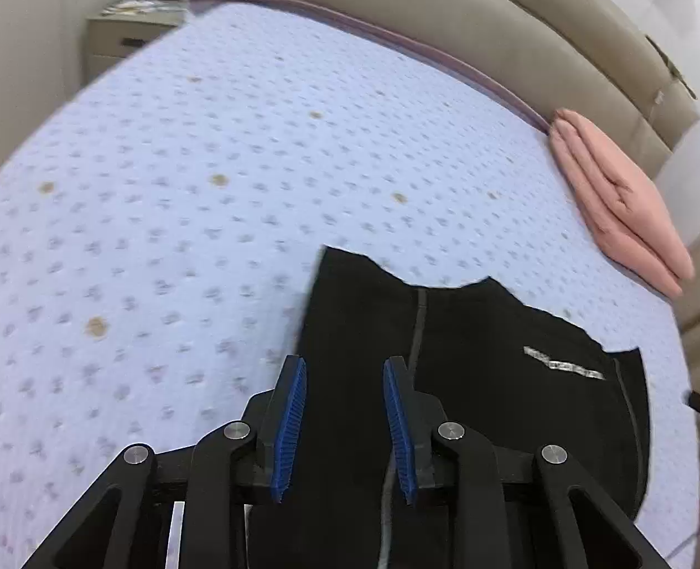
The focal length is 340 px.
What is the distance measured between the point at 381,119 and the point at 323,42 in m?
0.39

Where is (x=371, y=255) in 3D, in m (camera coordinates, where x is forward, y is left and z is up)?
(0.433, -0.027, 0.037)

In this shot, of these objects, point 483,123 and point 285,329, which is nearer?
point 285,329

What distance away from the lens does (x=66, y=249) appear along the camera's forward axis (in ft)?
0.92

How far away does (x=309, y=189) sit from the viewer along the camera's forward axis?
459 mm

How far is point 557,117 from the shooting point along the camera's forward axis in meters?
0.92

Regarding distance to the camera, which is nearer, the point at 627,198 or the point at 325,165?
the point at 325,165

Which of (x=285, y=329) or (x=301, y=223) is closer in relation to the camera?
(x=285, y=329)

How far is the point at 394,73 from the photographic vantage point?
0.79 meters

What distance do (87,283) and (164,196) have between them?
5.78 inches

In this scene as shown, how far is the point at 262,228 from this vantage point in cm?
39.9

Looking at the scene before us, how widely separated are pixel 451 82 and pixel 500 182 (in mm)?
467

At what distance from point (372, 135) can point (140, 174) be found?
0.41m

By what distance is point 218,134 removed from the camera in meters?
0.46

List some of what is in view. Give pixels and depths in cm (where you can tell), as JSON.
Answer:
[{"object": "bed", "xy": [161, 229], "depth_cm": 34.3}, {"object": "small bedside table", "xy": [128, 33], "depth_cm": 80.7}, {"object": "black clothes", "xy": [465, 396]}]

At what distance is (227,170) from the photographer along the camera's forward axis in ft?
1.39

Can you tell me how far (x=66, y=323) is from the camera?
24.8cm

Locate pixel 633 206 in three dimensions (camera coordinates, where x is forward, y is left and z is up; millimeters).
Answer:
(629, -730, 194)
